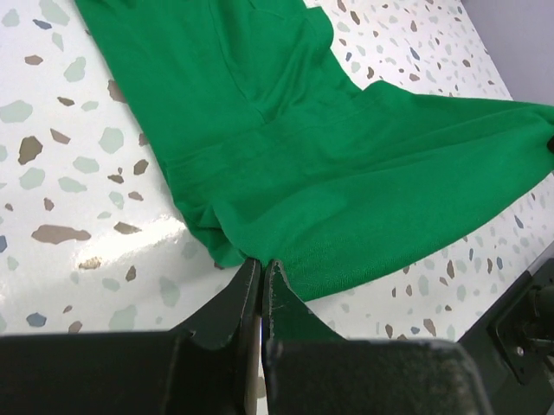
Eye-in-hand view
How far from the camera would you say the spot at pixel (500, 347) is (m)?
0.362 m or so.
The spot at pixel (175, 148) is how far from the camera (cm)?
The depth is 25.7 cm.
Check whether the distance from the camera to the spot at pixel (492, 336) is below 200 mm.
no
